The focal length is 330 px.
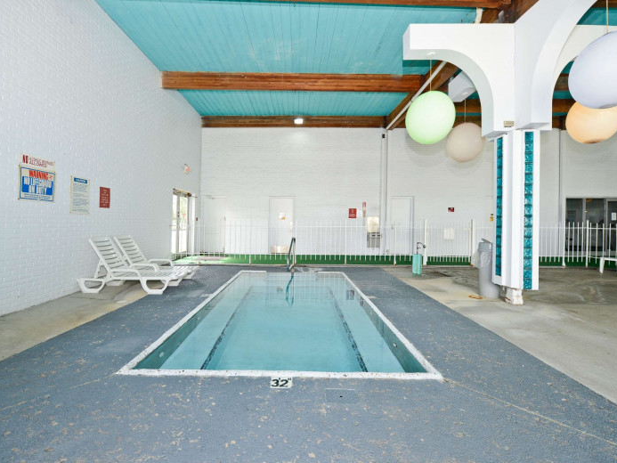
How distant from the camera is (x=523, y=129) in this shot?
193 inches

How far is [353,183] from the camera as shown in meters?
11.8

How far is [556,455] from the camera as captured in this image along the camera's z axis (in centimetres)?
173

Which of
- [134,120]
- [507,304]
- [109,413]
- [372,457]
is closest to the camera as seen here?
[372,457]

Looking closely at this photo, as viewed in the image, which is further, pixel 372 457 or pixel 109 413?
pixel 109 413

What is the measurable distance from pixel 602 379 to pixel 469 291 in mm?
3269

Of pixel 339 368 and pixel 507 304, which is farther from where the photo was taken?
pixel 507 304

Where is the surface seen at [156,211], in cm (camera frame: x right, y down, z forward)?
(-378, -50, 834)

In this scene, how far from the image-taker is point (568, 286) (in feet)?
21.2

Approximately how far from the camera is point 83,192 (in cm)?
551

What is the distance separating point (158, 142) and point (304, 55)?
4108mm

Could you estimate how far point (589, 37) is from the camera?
15.8ft

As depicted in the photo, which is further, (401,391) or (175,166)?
(175,166)

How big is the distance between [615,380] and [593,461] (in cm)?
132

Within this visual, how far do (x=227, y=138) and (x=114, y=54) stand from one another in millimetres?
5477

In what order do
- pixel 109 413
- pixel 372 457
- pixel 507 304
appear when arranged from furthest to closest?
pixel 507 304 → pixel 109 413 → pixel 372 457

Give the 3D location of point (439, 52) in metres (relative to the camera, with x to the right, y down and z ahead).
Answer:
(1.96, -2.68, 4.97)

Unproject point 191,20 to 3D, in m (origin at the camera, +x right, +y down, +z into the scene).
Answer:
(-2.19, -3.95, 6.29)

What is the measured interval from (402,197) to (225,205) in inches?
248

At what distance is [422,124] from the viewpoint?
15.5 feet

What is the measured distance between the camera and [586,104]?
3224mm

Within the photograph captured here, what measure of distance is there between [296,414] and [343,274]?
18.7 ft

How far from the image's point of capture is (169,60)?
7.78m
